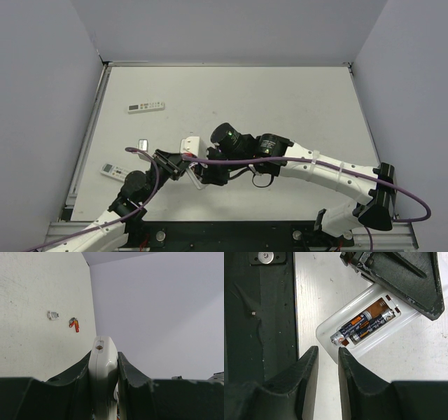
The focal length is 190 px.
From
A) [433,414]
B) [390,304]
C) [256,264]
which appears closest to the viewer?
[433,414]

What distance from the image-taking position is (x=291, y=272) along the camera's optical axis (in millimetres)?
346

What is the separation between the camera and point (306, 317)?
35.1 cm

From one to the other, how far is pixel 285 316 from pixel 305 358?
0.252m

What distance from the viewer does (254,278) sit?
0.345 meters

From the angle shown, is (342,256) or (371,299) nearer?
(342,256)

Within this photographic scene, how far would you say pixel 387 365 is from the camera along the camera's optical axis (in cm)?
35.5

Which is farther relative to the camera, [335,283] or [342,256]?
[335,283]

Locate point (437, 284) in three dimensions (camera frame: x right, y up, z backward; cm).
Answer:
(8.1, 4.1, -15.3)

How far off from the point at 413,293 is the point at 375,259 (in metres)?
0.042

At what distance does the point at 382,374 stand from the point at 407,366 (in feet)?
0.152

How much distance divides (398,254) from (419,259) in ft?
0.059

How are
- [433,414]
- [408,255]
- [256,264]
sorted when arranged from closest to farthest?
[433,414], [408,255], [256,264]

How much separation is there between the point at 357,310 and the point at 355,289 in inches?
7.03

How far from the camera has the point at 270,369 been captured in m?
0.356

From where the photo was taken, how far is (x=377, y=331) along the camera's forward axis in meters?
0.178

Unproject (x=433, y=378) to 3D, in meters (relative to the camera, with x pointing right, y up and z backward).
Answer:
(0.177, -0.078, -0.356)

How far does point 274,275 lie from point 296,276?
0.136ft

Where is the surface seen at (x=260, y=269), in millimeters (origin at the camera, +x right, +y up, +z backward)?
(-140, 122, -344)

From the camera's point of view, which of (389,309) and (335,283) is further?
(335,283)

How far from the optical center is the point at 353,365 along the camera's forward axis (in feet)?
0.347

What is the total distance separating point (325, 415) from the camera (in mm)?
363

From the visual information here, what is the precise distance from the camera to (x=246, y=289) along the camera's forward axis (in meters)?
0.346
